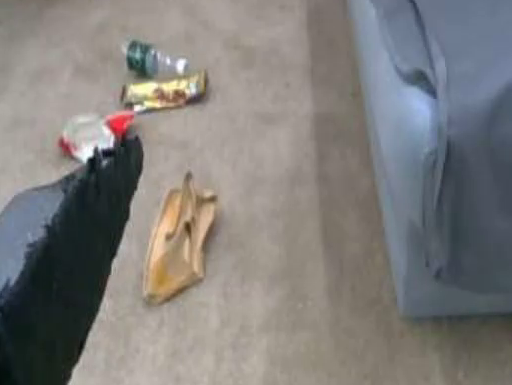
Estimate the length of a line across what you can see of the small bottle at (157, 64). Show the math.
Actual size ≈ 15.7 cm
Edges: (123, 51), (183, 75)
Apparent size = √((183 - 123)² + (75 - 51)²) = 65 px
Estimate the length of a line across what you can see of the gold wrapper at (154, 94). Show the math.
Actual size ≈ 20.0 cm
Edges: (122, 100), (206, 86)
Apparent size = √((206 - 122)² + (100 - 86)²) = 85 px
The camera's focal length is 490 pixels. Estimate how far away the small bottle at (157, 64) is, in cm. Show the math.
Depth = focal length × actual size / apparent size = 490 × 15.7 / 65 = 118.4 cm
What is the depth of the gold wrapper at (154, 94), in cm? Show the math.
Depth = focal length × actual size / apparent size = 490 × 20.0 / 85 = 115.3 cm
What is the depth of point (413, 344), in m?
0.726
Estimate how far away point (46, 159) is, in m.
1.045
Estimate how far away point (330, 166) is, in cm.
98.7
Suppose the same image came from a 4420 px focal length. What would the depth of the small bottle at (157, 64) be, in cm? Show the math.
Depth = focal length × actual size / apparent size = 4420 × 15.7 / 65 = 1067.6 cm
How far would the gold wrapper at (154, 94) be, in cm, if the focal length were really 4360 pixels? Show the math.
Depth = focal length × actual size / apparent size = 4360 × 20.0 / 85 = 1025.9 cm
